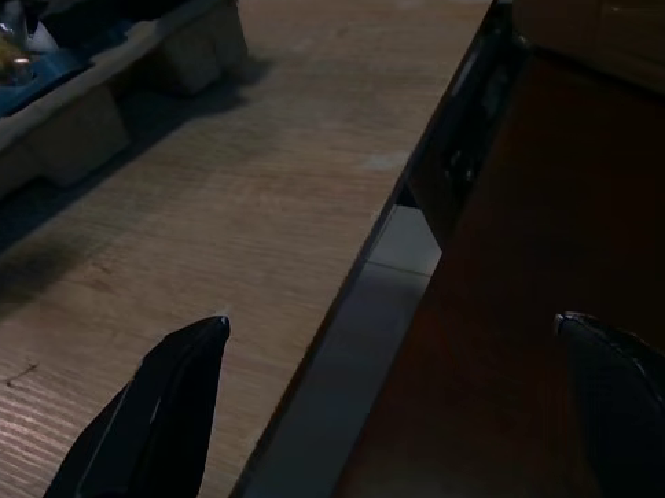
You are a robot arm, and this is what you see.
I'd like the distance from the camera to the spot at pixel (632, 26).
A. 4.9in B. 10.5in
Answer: B
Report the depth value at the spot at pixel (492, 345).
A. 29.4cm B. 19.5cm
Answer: B
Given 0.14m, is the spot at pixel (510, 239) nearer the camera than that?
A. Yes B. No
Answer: B
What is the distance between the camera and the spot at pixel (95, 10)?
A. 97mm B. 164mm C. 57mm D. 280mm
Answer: D
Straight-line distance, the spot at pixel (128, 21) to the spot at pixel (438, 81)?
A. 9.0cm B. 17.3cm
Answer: B
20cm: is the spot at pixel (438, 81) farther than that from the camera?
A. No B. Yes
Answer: B
